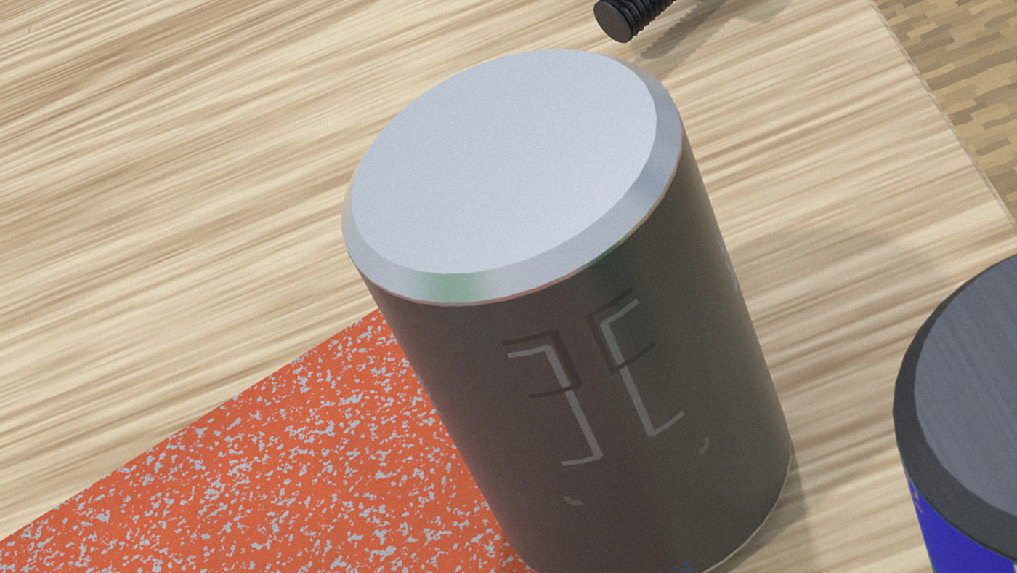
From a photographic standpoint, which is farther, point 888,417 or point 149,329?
point 149,329

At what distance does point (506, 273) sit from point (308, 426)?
0.164 meters

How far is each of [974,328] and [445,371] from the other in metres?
0.123

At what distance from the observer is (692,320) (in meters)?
0.363

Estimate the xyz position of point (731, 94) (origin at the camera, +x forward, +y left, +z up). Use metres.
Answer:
(0.524, -0.066, 0.057)

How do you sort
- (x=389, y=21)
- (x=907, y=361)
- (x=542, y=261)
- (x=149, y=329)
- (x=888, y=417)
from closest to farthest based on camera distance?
(x=907, y=361), (x=542, y=261), (x=888, y=417), (x=149, y=329), (x=389, y=21)

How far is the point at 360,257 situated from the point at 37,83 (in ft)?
1.130

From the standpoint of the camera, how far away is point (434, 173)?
0.364m

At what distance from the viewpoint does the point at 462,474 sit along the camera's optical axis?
45.5 cm

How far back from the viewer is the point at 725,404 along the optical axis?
0.381m

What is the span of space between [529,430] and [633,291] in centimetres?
4.0

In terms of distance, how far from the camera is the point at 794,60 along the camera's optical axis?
0.526m

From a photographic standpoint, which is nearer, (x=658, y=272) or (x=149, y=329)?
(x=658, y=272)

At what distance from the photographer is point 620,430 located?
0.367m

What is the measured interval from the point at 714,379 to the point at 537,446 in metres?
0.040

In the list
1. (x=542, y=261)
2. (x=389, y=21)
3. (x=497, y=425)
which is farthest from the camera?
(x=389, y=21)

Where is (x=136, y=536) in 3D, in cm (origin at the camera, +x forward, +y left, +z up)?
(47.9, 10.1, -6.8)

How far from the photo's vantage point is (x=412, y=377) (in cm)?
48.6

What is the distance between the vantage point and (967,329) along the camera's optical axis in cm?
27.4

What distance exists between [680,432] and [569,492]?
28 mm

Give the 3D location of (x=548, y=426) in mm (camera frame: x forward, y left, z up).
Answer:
(365, -8, -29)

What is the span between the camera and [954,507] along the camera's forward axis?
0.839ft
